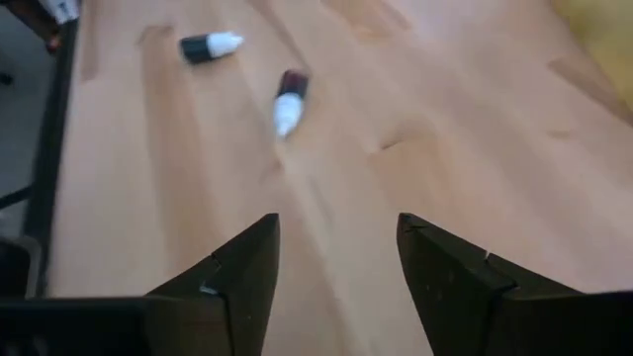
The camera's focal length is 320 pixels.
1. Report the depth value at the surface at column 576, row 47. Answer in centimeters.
20.7 cm
